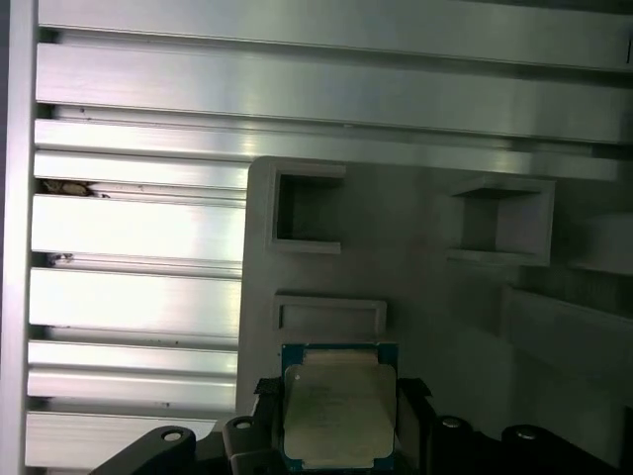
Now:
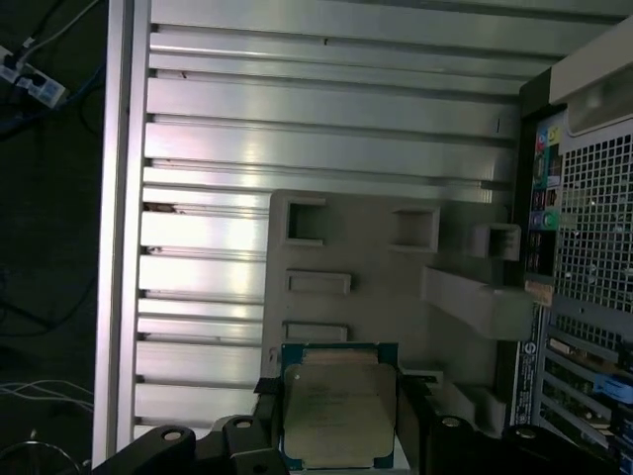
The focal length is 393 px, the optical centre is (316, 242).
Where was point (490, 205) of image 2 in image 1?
[616, 184]
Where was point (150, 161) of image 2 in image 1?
[51, 110]
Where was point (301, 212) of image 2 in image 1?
[300, 192]
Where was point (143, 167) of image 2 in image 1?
[35, 119]
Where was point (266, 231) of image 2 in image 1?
[242, 226]
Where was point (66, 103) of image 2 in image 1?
hidden
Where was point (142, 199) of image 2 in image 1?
[34, 174]
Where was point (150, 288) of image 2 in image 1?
[51, 323]
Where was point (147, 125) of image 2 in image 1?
[40, 47]
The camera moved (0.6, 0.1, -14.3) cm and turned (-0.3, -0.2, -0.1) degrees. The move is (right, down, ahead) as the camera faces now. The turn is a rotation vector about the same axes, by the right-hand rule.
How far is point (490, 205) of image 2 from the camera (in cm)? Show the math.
In image 1: (616, 184)
Lens distortion: small
Corrected for the turn = (616, 184) rotated by (0.3, 0.2, 0.1) degrees = (619, 182)
Disparity in x = 619 - 490 = 129 px
Pixels from centre = 619 - 316 = 303 px
Depth = (focal length * move right - pixels from centre * move ahead) / disparity = (393 * 0.6 - 303 * (-14.3)) / 129 = (235.8 - (-4332.9)) / 129 = 4568.7 / 129 = 35.4 cm
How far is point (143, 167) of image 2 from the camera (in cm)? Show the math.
In image 1: (35, 119)
Lens distortion: small
Corrected for the turn = (35, 119) rotated by (0.3, 0.2, 0.1) degrees = (37, 117)
Disparity in x = 37 - 143 = -106 px
Pixels from centre = 37 - 316 = -279 px
Depth = (focal length * move right - pixels from centre * move ahead) / disparity = (393 * 0.6 - (-279) * (-14.3)) / (-106) = (235.8 - 3989.7) / (-106) = -3753.9 / (-106) = 35.4 cm
